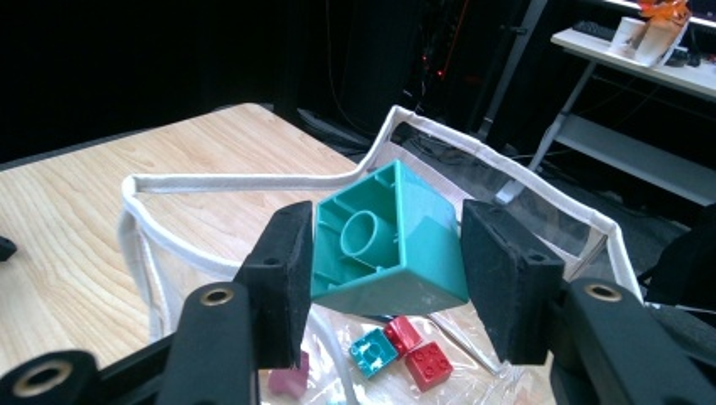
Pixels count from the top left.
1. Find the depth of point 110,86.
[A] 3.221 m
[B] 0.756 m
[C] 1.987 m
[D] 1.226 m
[D]
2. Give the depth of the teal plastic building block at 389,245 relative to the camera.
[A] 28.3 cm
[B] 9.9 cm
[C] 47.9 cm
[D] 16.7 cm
[B]
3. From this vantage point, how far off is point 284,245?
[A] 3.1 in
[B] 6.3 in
[A]
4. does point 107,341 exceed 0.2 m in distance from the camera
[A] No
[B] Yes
[B]
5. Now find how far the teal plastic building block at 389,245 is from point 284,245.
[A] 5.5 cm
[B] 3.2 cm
[B]
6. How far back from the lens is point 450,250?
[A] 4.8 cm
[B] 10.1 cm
[B]
